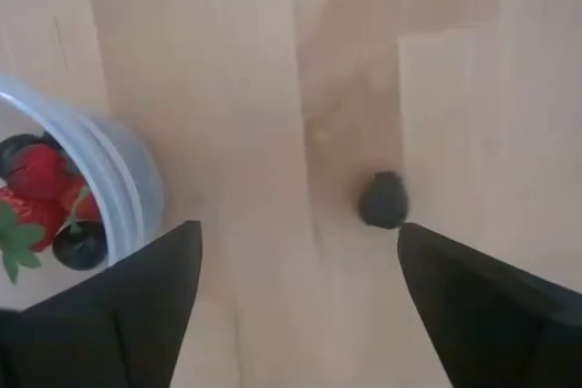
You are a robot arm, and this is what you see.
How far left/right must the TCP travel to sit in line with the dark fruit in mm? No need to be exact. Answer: 48 millimetres to the right.
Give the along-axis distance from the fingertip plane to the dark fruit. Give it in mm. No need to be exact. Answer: Approximately 66 millimetres.
